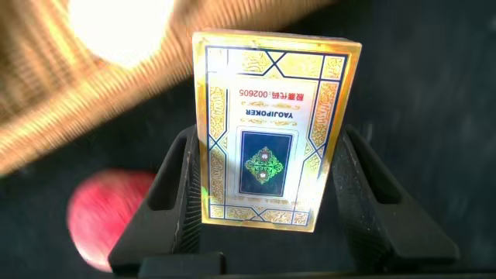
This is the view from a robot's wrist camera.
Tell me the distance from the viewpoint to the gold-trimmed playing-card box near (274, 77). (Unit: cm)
9.2 cm.
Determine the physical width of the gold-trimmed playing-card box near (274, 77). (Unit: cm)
That'd be about 5.8 cm.
